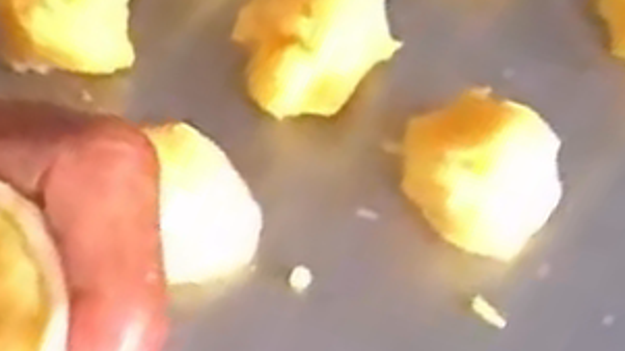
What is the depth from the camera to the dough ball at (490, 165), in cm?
31.1
